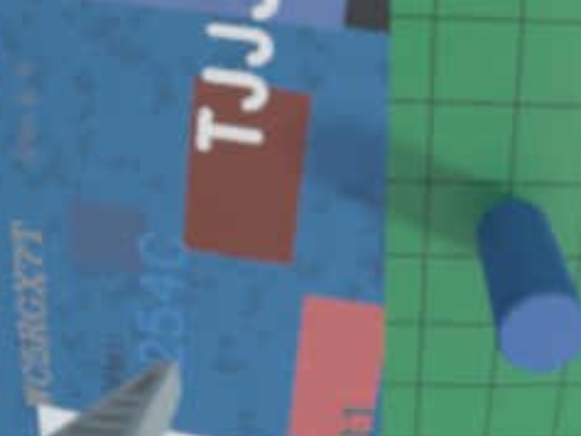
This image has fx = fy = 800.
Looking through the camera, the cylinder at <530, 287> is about 7.8in away.
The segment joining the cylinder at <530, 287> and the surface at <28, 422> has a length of 8.7in.
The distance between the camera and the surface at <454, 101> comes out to 9.4in.
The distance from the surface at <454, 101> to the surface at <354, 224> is 2.1in.
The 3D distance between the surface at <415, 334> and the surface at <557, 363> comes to 3.1in.
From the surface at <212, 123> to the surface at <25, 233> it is 3.3in.
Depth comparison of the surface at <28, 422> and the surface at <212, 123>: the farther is the surface at <28, 422>.
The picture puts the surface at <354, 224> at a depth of 10.3in.
